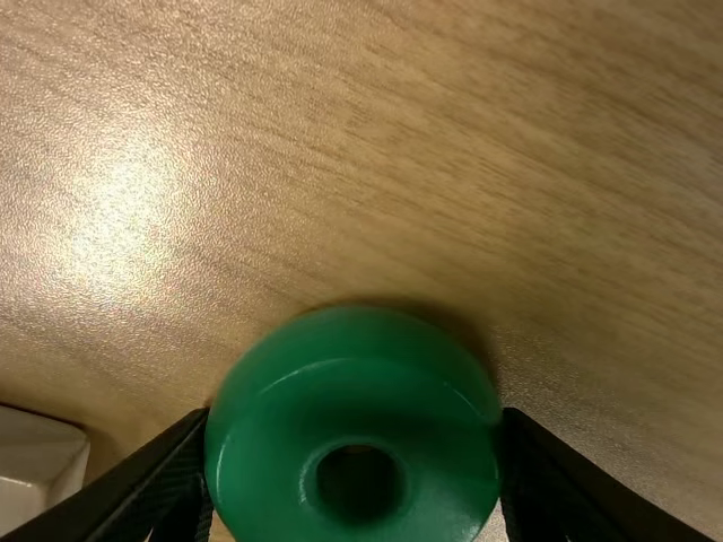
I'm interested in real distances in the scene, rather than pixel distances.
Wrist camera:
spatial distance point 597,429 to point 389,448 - 5.6 centimetres
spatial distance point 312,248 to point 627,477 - 9.3 centimetres
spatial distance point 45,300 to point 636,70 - 12.2 centimetres
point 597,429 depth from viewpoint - 10.0 centimetres
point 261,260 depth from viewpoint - 8.7 centimetres
